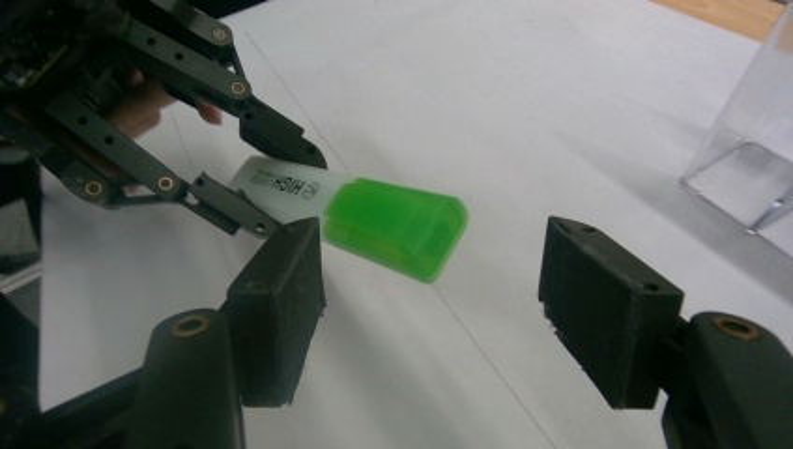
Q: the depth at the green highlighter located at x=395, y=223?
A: It's about 11.6cm away.
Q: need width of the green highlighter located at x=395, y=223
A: 2.3cm or so.
